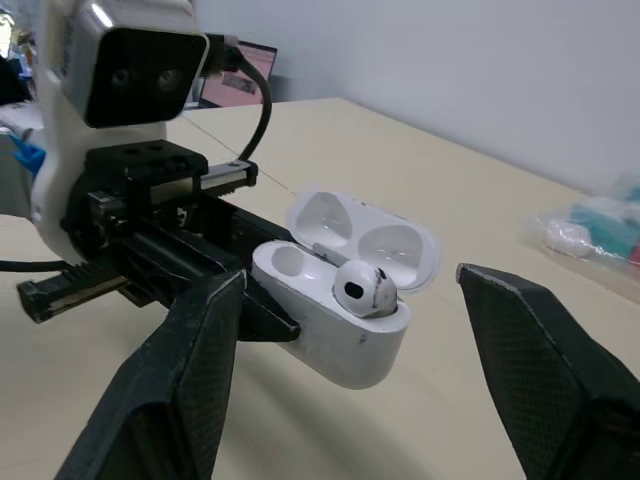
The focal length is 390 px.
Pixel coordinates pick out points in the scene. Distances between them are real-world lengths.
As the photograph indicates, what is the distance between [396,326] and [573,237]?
0.375 m

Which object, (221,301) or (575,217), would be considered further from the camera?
(575,217)

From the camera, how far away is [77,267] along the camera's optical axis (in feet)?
0.462

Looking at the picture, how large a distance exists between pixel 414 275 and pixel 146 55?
0.115 metres

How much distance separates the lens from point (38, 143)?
16.3 cm

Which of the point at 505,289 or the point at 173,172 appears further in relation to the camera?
the point at 173,172

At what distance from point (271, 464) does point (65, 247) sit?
143 millimetres

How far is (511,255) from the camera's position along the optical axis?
403 mm

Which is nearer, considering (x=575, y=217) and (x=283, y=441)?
(x=283, y=441)

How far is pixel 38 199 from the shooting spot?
5.90 inches

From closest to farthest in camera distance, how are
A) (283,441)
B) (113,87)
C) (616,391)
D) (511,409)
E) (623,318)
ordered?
(616,391), (511,409), (113,87), (283,441), (623,318)

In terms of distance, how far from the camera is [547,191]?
0.562 metres

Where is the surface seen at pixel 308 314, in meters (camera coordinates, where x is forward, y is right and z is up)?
(0.106, -0.004, -0.019)

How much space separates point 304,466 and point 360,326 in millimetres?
141

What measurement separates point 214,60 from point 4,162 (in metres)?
0.103

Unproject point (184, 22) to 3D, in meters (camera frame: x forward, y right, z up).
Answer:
(0.138, -0.049, 0.079)

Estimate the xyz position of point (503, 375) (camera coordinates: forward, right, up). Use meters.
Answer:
(0.080, 0.038, -0.027)

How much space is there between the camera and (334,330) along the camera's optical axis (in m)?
0.102

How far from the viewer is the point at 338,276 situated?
10.4cm

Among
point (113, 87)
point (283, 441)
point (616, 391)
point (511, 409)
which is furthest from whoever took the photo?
point (283, 441)

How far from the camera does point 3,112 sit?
177 mm

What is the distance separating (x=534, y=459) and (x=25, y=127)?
0.214m

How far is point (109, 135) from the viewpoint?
0.153 m
